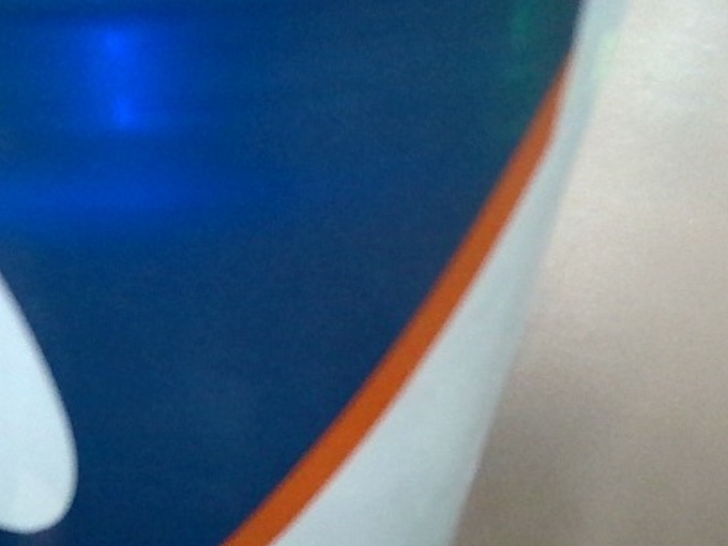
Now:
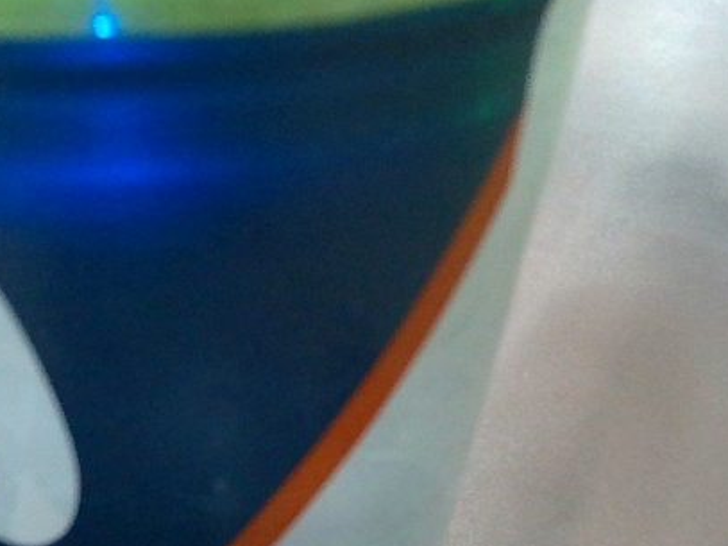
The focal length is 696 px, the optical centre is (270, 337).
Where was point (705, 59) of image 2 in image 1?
[693, 112]
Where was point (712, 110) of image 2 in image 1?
[697, 170]
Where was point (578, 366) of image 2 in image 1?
[557, 454]
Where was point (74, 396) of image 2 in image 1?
moved
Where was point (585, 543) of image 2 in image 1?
out of view
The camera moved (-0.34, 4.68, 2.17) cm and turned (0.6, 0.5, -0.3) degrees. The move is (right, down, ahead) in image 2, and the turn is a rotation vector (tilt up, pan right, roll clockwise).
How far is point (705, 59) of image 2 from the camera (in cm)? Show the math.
In image 1: (693, 112)
Lens distortion: small
With the camera's turn undone = (693, 112) rotated by (-0.6, -0.5, 0.3) degrees = (684, 123)
Disparity in y = 123 - 59 = 64 px
Pixels from centre = 123 - 337 = -214 px
Depth = (focal length · move down - pixels from centre · move ahead) / disparity = (696 · 4.68 - (-214) · 2.17) / 64 = (3257.28 - (-464.38)) / 64 = 3721.66 / 64 = 58.2 cm
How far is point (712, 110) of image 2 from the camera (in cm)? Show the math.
In image 1: (697, 170)
Lens distortion: small
With the camera's turn undone = (697, 170) rotated by (-0.6, -0.5, 0.3) degrees = (689, 181)
Disparity in y = 181 - 110 = 71 px
Pixels from centre = 181 - 337 = -156 px
Depth = (focal length · move down - pixels from centre · move ahead) / disparity = (696 · 4.68 - (-156) · 2.17) / 71 = (3257.28 - (-338.52)) / 71 = 3595.8 / 71 = 50.6 cm
